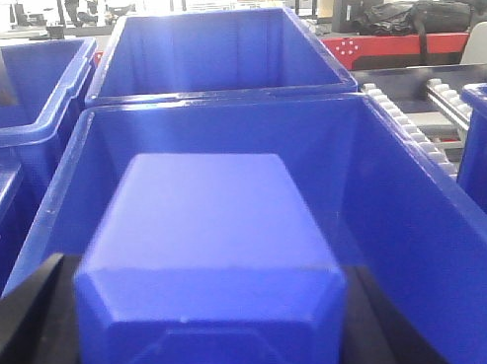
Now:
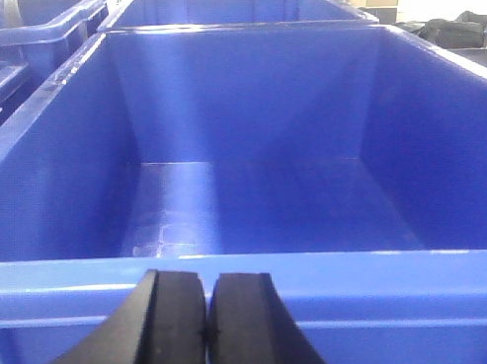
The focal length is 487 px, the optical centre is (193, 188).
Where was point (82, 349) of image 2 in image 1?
out of view
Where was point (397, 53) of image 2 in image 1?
[374, 130]
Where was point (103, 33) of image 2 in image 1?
[91, 110]
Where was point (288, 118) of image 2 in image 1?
hidden
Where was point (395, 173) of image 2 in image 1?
[374, 243]
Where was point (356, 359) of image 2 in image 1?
out of view
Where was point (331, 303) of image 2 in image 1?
out of view
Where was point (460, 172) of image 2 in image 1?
[430, 273]
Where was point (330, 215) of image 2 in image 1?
hidden
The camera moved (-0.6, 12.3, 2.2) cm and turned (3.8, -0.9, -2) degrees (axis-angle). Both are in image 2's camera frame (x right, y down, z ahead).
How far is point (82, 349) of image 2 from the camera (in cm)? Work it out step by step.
Match in image 1: out of view, so can't triangulate
Depth by eye ≈ 8.3 cm
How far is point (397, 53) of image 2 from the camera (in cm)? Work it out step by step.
Match in image 1: (374, 130)
Lens distortion: small
With the camera's turn undone = (374, 130) rotated by (-3.8, 0.9, 2) degrees = (383, 169)
Parallax in y = 169 - 53 = 116 px
Pixels from centre = 169 - 188 = -19 px
Depth = (focal length * move down - pixels from centre * move ahead) / parallax = (487 * 12.3 - (-19) * 2.2) / 116 = (5990.1 - (-41.8)) / 116 = 6031.9 / 116 = 52.0 cm
